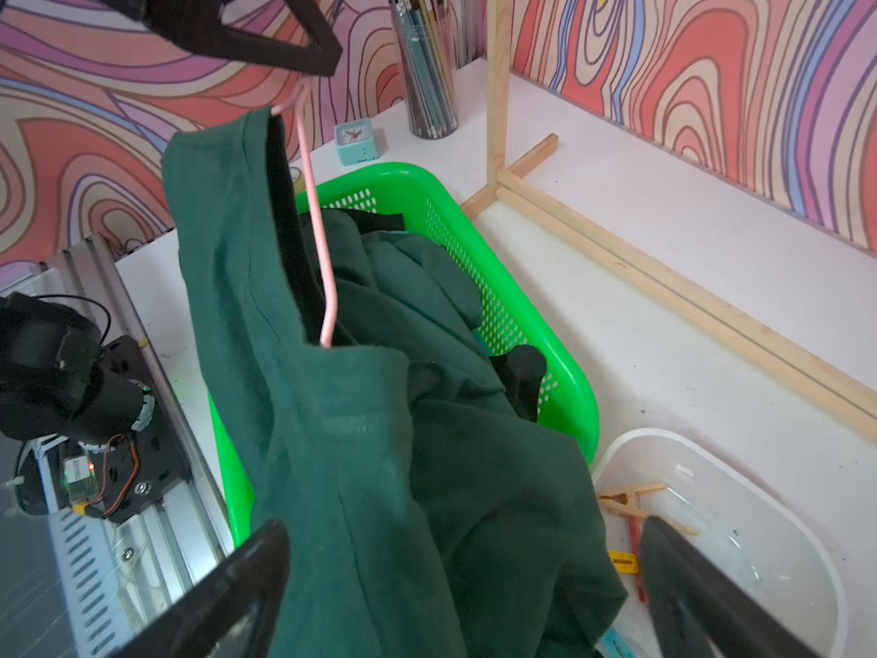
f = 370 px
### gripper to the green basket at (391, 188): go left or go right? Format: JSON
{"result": "left"}

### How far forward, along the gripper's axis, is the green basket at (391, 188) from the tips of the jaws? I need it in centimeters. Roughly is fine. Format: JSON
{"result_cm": 40}

